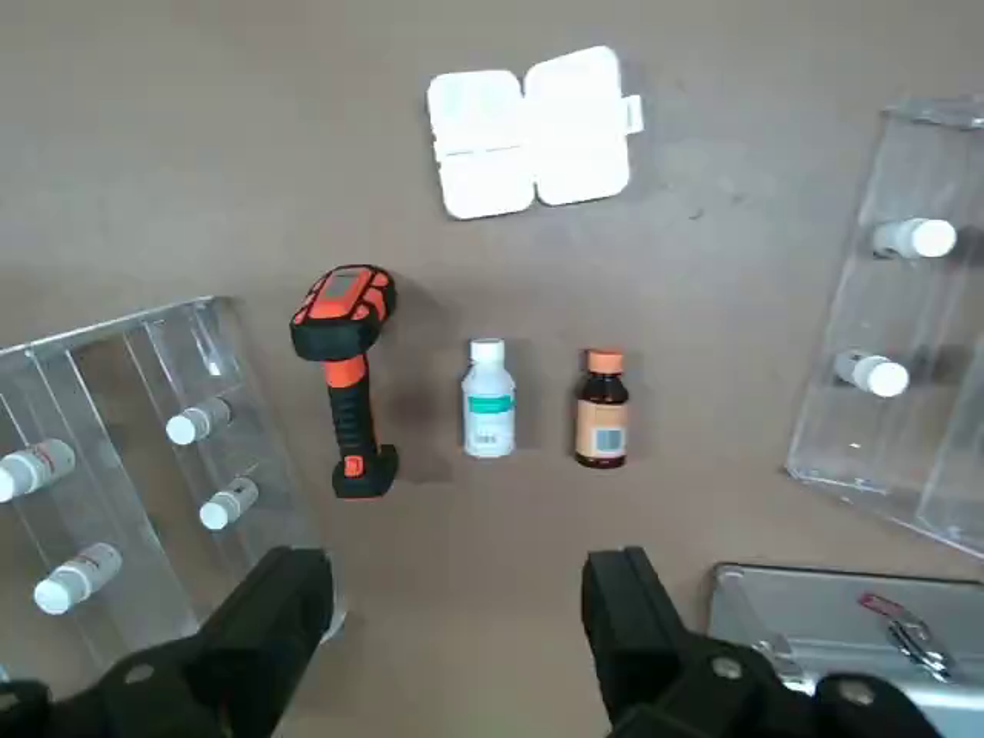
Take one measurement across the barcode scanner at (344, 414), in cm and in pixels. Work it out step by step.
Actual size ≈ 19.7 cm
Edge pixels: (343, 266), (345, 497)
Size in the image = √((345 - 343)² + (497 - 266)²) = 231 px
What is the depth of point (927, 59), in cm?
45.1
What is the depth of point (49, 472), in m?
0.474
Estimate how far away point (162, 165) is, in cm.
52.6
